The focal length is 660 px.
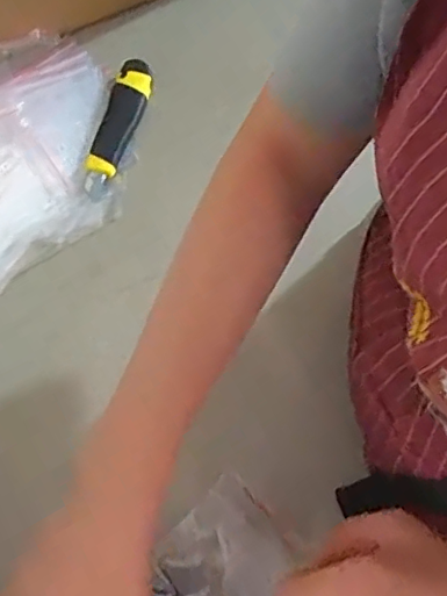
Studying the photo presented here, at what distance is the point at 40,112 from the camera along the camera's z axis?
0.676 meters

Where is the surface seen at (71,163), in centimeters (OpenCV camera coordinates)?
(-15.1, -13.6, 64.2)

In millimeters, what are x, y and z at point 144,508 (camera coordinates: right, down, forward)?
(-47, 121, 413)

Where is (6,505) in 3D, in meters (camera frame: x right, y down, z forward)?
(-0.164, 0.153, 0.524)

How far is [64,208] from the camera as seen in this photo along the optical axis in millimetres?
620

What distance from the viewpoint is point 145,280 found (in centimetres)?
58.4

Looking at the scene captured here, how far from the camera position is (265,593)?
1.501ft

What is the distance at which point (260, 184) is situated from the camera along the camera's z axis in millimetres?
411

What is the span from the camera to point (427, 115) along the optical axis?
0.255 metres

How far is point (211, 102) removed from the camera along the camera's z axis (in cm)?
65.0

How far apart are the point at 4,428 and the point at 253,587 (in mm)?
237

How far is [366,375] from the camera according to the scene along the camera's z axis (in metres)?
0.405

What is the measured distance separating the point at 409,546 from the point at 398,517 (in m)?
0.017

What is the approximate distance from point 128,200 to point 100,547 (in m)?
0.320

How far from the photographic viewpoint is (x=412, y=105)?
0.261 m
